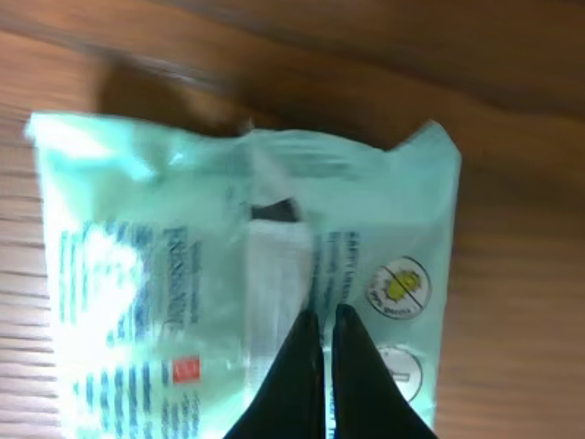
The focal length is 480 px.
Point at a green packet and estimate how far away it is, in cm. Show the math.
Location: (213, 235)
Opposite edges: (49, 276), (446, 287)
Span in pixels = √((446 − 49)² + (287 − 276)²) = 397 px
Real span ≈ 8.7 cm
Distance = focal length × real span / span in pixels = 480 × 8.7 / 397 = 10.5 cm
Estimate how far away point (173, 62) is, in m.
0.103
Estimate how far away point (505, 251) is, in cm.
11.8
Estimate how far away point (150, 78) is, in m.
0.103
